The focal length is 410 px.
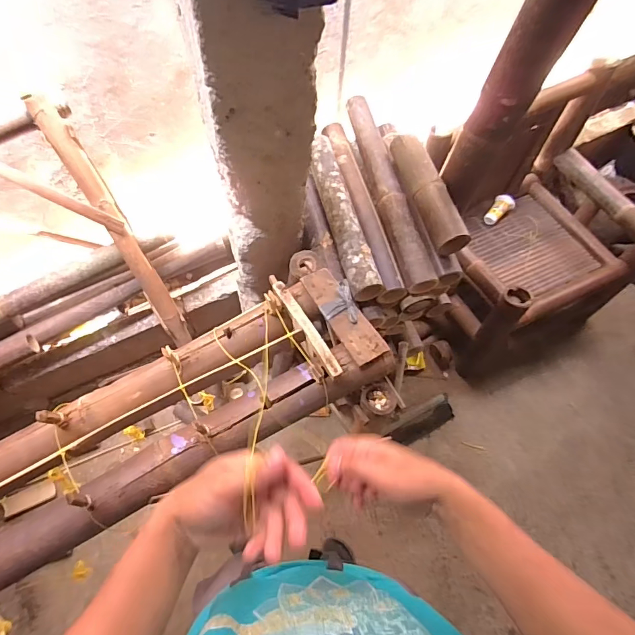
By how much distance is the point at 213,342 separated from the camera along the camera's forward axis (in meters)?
0.649

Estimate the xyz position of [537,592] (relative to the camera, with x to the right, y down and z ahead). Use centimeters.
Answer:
(19.7, 25.2, 39.5)

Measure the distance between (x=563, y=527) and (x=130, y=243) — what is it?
1.696 metres

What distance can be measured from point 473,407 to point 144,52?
1.604 m

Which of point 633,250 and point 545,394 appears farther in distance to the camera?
point 545,394

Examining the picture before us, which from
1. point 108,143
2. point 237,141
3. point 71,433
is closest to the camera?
point 71,433

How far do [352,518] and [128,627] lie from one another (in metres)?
1.161

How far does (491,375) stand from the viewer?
1644mm

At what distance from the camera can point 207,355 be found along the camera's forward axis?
2.111 feet

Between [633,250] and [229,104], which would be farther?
[633,250]

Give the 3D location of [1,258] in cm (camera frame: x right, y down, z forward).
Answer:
(-120.2, -22.3, 141.6)

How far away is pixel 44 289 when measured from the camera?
1047 mm

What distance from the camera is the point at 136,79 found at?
1.157 meters

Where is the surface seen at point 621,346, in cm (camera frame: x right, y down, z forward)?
(116.8, 11.6, 174.4)

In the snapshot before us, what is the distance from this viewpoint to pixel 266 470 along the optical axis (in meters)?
0.356

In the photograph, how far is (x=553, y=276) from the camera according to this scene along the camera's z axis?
1.540m

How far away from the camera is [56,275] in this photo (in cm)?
105.1

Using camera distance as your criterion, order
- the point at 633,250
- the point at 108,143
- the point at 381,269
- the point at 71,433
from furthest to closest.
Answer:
the point at 633,250, the point at 108,143, the point at 381,269, the point at 71,433

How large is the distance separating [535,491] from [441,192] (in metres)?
1.183

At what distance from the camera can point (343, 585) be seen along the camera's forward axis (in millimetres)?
458

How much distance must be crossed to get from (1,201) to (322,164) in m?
1.086

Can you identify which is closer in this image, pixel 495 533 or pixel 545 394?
pixel 495 533

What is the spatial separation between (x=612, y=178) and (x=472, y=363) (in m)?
1.052
